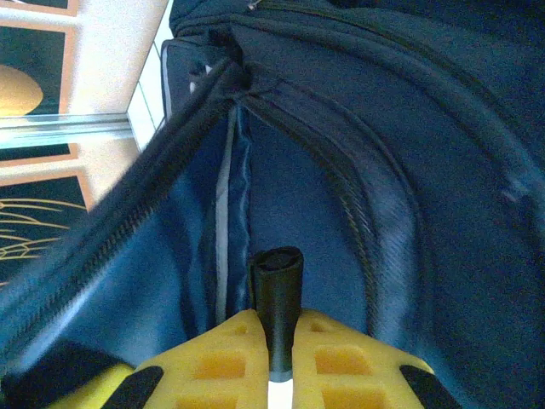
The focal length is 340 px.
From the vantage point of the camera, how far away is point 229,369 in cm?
7.1

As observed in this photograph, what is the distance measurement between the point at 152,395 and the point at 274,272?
0.035 meters

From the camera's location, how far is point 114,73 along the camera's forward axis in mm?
556

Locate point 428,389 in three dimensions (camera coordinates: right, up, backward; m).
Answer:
(0.026, -0.030, -0.055)

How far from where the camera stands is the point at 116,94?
0.610 m

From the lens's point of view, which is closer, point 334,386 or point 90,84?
point 334,386

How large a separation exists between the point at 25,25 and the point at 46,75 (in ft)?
0.331

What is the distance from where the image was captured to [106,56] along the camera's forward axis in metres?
0.512

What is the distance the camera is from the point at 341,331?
3.05 inches

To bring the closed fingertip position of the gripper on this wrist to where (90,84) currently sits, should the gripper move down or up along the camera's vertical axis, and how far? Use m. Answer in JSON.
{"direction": "up", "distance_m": 0.242}

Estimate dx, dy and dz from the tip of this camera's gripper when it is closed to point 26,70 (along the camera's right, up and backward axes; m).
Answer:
(-0.362, 0.237, -0.396)

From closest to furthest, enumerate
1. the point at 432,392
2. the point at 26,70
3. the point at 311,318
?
the point at 432,392, the point at 311,318, the point at 26,70

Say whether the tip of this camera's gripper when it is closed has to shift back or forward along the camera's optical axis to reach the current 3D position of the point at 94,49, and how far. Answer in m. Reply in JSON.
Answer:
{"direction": "forward", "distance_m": 0.399}

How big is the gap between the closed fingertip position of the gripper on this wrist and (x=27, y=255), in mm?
630

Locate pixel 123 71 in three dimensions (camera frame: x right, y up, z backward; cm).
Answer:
(-24.8, 22.8, -55.5)

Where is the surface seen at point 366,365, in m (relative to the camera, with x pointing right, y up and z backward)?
(0.019, -0.031, -0.067)

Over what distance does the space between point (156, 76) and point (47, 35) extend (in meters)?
0.144

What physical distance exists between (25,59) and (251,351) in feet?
1.900

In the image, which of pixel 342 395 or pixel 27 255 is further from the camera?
pixel 27 255

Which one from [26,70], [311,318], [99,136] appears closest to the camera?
[311,318]

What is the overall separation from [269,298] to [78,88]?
0.621 meters

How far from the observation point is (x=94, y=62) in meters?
0.516

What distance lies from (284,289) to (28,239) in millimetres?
647

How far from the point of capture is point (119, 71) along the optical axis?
552 mm

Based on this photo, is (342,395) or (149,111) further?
(149,111)

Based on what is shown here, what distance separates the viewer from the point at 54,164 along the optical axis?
0.625 meters

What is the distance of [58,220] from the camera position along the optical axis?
60.3cm
